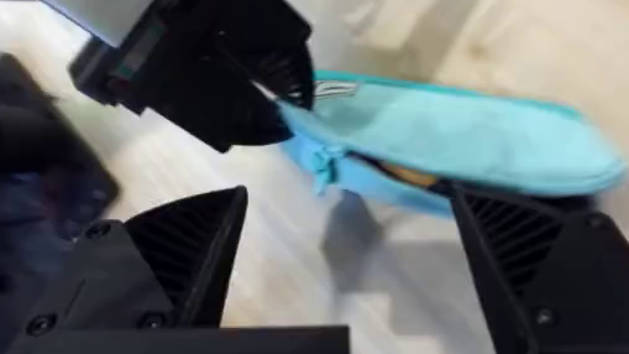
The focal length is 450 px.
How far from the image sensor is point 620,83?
0.963 ft

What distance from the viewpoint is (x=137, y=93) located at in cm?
19.9

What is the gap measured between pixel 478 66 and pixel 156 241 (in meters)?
0.266

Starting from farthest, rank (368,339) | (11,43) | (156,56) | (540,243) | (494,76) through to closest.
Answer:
(11,43)
(368,339)
(494,76)
(156,56)
(540,243)

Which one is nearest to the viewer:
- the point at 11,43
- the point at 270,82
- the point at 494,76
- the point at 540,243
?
the point at 540,243

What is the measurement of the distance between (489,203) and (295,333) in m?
0.092

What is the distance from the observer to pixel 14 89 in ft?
1.499

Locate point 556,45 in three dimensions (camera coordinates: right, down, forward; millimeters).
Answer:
(171, -93, 306)

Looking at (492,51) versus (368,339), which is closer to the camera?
(492,51)

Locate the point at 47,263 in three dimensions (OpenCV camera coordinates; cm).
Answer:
(-26.2, 8.4, 46.6)

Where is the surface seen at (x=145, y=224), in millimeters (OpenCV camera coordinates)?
(-57, 16, 156)

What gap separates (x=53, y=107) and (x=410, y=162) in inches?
14.63

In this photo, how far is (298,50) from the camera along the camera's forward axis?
0.249 m

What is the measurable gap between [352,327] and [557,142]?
0.208m

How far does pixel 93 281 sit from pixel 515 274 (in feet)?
0.381

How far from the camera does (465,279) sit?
332 mm

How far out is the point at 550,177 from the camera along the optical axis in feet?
0.768

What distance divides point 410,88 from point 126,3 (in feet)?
0.588

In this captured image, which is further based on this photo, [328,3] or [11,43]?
[11,43]

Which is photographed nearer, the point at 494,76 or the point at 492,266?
the point at 492,266

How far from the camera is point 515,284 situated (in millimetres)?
123

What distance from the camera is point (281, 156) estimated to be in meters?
0.377

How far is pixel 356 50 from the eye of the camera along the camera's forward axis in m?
0.354
